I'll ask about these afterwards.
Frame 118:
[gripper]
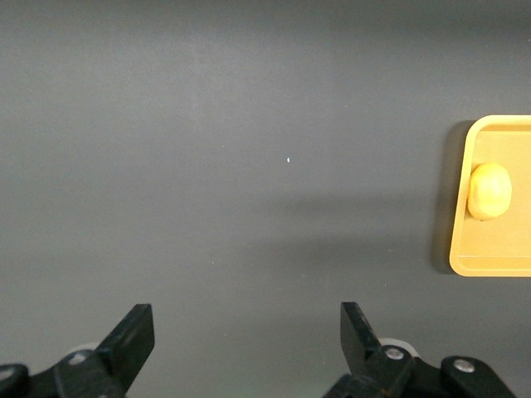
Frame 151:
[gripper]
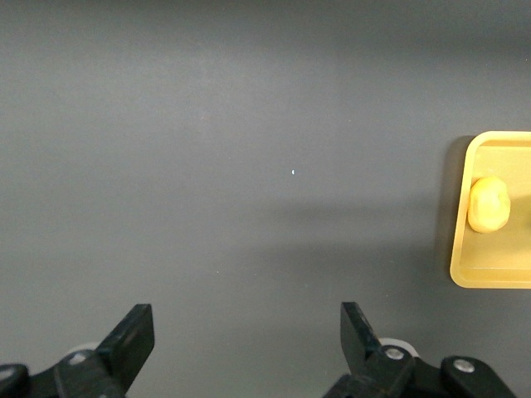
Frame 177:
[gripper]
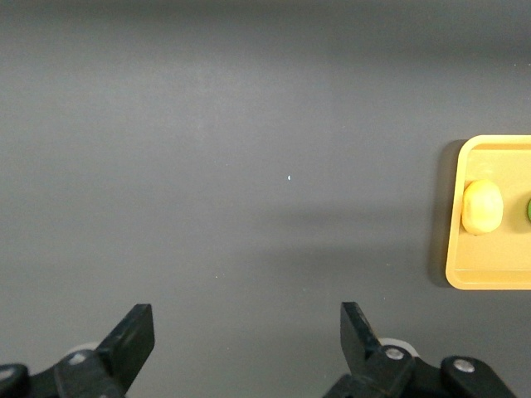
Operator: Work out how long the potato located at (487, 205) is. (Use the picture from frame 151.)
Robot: 88 millimetres
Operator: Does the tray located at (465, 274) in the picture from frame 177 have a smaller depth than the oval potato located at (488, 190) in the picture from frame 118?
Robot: No
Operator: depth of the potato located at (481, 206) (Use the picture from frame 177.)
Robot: 503 millimetres
